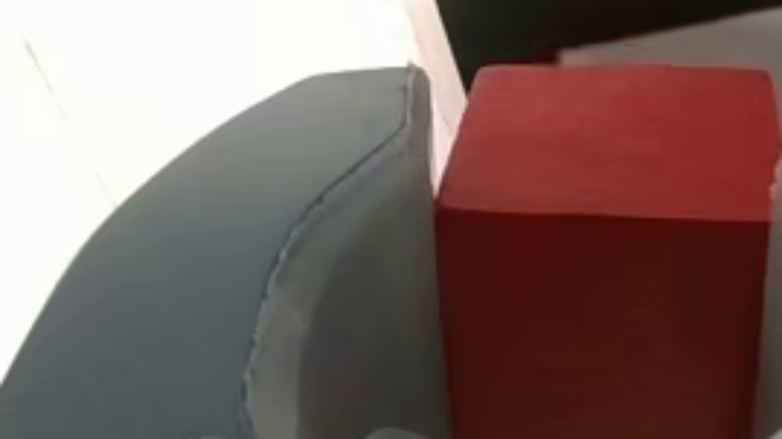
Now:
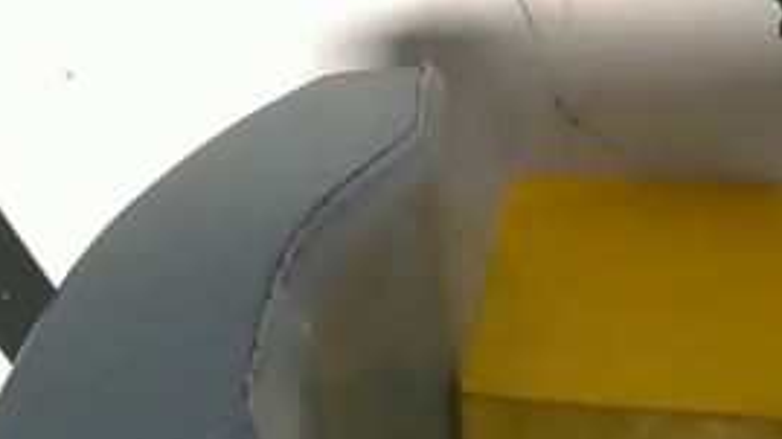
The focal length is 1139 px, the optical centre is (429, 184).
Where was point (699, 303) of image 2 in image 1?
hidden
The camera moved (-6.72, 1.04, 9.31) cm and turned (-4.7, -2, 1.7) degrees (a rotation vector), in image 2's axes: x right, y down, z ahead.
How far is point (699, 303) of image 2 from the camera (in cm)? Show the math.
In image 1: hidden, so can't triangulate
Depth: about 12.8 cm
